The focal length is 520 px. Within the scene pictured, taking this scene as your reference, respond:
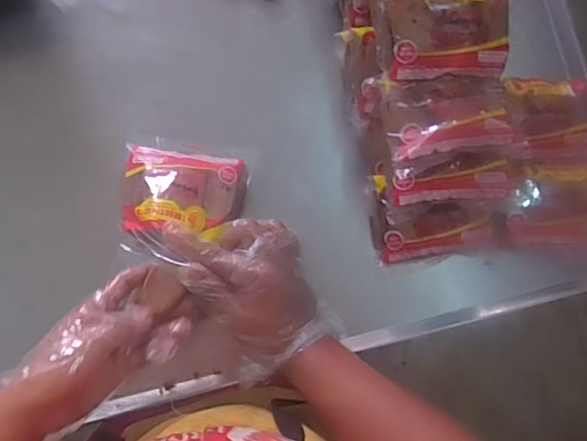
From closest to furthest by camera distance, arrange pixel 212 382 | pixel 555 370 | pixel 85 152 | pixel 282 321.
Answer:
pixel 282 321
pixel 212 382
pixel 85 152
pixel 555 370

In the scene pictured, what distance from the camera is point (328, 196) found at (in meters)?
0.645

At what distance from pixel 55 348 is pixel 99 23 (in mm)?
390

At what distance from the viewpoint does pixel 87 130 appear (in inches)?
26.33

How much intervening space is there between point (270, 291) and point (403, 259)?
6.60 inches

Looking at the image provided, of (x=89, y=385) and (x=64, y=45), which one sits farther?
(x=64, y=45)

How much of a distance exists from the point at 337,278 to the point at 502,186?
0.715ft

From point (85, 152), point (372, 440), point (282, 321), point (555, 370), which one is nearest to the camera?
point (372, 440)

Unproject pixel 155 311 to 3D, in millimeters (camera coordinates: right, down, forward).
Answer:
(-139, 92, 527)

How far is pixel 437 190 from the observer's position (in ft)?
1.785

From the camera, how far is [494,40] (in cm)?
50.8

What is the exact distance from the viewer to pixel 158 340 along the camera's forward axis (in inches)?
20.49

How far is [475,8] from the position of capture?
501 mm

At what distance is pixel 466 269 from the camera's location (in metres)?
0.617

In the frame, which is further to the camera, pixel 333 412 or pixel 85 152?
pixel 85 152

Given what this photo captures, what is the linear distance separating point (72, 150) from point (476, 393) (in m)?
1.162

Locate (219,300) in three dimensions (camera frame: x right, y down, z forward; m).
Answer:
(-0.074, 0.079, 0.520)

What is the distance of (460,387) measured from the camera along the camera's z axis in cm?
137.5

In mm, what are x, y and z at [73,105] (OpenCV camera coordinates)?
(-279, -145, 661)

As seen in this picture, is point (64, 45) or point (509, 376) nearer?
point (64, 45)

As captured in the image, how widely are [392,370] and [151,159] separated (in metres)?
1.030

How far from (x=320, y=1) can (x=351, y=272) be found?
0.334 meters

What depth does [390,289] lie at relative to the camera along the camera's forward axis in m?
0.628
